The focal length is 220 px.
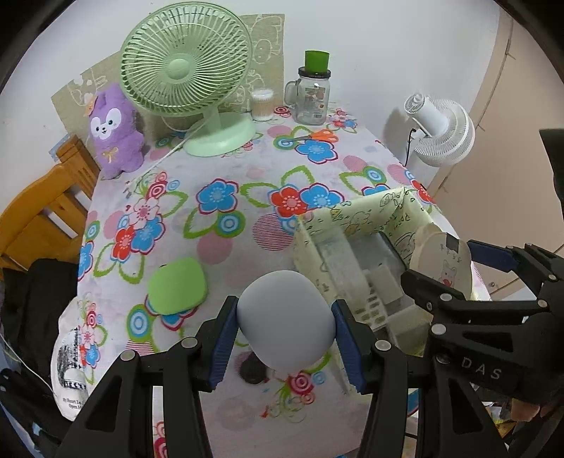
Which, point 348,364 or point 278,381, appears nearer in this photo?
point 348,364

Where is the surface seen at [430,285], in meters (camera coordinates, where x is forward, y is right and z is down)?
(0.107, 0.088, 0.023)

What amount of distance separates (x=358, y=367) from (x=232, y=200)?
0.33 m

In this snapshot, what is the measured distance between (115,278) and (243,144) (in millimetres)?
362

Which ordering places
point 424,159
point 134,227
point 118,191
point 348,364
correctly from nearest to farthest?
point 348,364, point 134,227, point 118,191, point 424,159

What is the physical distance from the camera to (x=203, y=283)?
27.3 centimetres

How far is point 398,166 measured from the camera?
1.322ft

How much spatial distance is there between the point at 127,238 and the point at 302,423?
39.4 centimetres

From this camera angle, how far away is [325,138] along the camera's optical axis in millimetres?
436

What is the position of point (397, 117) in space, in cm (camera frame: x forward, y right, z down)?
(68.4, 46.6, -53.0)

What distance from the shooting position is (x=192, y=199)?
349 millimetres

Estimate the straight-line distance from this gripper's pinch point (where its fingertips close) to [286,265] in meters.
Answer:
0.16

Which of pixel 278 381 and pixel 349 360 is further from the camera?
pixel 278 381

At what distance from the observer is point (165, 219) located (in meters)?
0.33

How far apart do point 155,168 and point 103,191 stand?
158 mm

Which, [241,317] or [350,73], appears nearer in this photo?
[241,317]

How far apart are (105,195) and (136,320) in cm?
32.7

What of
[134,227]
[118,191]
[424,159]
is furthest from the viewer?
[424,159]

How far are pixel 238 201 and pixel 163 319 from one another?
0.711 ft

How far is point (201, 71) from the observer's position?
219 millimetres

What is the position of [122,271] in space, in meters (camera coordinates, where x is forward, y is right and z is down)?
(0.282, -0.265, 0.042)

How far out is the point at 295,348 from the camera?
99 mm

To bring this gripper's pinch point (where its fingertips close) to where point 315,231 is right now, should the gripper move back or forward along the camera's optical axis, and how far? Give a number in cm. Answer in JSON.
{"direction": "forward", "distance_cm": 9.8}

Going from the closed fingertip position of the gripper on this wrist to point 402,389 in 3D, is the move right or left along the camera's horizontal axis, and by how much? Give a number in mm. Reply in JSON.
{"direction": "right", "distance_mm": 37}

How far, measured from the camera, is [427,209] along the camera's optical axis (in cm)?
34.6

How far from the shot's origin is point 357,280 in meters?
0.20

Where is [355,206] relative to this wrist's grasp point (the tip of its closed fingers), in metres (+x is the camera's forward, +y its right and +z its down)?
(0.092, 0.078, -0.077)
